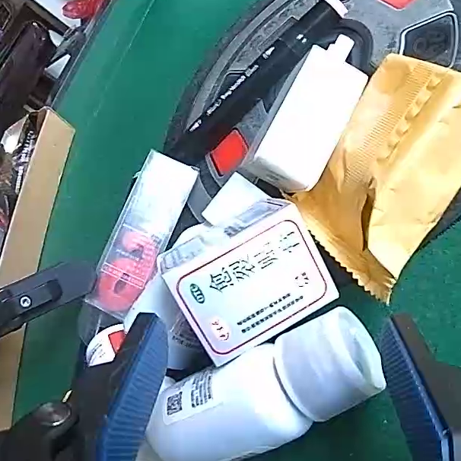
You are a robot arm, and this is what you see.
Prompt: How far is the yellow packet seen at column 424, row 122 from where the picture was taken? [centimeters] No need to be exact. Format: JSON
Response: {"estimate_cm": 14}

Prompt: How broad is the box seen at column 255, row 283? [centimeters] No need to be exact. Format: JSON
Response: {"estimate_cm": 5}

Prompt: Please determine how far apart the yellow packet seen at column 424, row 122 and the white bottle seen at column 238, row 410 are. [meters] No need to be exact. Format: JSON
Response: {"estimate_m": 0.10}

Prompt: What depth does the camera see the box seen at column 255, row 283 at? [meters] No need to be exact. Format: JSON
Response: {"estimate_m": 0.14}

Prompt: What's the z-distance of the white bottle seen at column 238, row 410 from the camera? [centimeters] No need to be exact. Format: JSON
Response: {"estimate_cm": 13}

